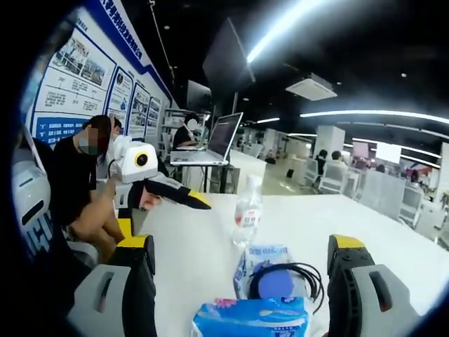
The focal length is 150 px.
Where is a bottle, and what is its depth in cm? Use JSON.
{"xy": [248, 208], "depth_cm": 30.3}
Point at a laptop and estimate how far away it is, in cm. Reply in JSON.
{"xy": [223, 144], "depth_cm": 71.2}
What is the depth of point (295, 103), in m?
4.19
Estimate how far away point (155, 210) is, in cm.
41.8
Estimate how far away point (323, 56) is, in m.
1.67
